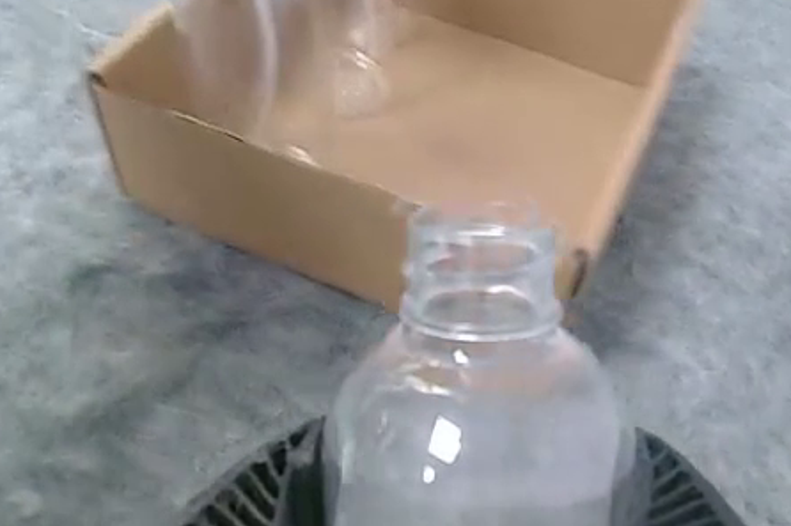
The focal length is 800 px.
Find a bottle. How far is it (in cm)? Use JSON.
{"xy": [477, 448], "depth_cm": 10.7}
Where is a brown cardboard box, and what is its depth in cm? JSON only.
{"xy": [532, 73], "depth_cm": 33.0}
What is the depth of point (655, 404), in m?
0.241
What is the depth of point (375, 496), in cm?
11.0
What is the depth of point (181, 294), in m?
0.248
